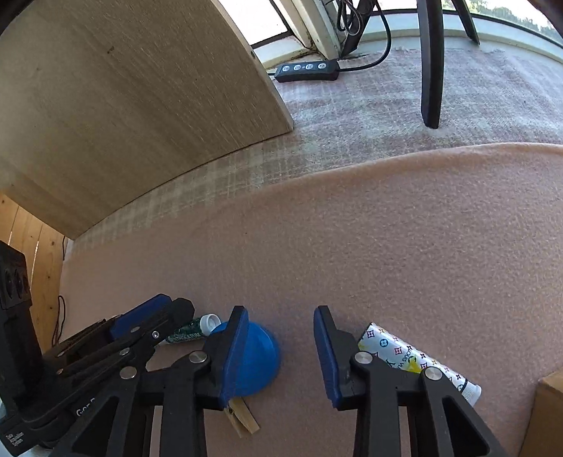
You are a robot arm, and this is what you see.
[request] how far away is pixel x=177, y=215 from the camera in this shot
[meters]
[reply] Pixel x=177, y=215 sits about 0.217 m away.
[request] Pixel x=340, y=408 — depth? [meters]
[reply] It's about 0.058 m away.
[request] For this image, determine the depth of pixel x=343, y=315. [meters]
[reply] Close to 0.122 m.
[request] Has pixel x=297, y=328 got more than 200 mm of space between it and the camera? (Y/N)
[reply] N
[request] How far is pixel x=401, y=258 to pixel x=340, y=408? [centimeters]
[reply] They're about 8.7 cm apart.
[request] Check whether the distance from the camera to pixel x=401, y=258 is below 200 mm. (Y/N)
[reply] Y
